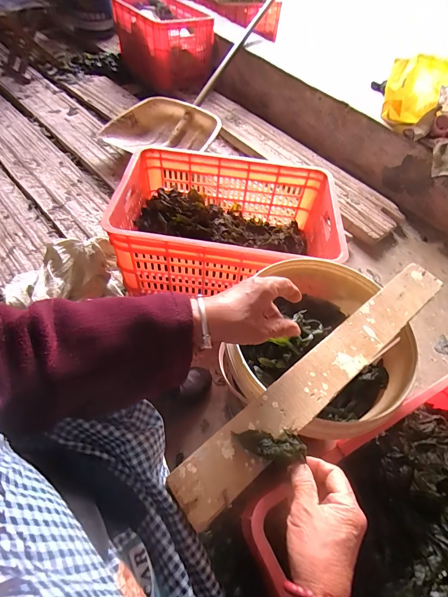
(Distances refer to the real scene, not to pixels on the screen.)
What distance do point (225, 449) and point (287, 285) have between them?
206 mm

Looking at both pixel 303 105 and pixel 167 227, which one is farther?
pixel 303 105

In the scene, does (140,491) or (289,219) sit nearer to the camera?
(140,491)

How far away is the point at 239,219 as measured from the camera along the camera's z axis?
0.990 m

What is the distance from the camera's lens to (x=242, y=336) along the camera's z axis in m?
0.334

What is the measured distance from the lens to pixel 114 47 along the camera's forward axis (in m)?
2.128

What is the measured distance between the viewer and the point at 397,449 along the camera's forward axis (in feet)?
1.935

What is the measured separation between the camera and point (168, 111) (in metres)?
1.423

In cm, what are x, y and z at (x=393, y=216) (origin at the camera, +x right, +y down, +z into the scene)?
(69.4, -33.7, 125.3)

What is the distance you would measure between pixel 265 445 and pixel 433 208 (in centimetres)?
132.5

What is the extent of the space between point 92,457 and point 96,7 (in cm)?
262.1

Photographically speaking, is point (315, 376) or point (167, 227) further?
point (167, 227)

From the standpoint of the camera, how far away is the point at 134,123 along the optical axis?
1.406 m

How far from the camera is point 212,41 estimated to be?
1631 mm

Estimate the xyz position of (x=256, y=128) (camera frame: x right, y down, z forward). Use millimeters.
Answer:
(161, -845, 1518)

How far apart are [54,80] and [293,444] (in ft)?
7.552

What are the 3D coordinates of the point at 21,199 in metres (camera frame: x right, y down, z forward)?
(-0.779, -0.379, 1.177)

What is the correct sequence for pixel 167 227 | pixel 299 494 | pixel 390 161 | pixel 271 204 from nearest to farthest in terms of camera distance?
pixel 299 494, pixel 167 227, pixel 271 204, pixel 390 161

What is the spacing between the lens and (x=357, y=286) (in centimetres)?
60.4

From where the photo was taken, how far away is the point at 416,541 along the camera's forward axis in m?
0.502

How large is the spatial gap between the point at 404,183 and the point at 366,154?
0.693ft

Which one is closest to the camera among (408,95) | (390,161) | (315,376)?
(315,376)

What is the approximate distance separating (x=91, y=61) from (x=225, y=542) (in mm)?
2399
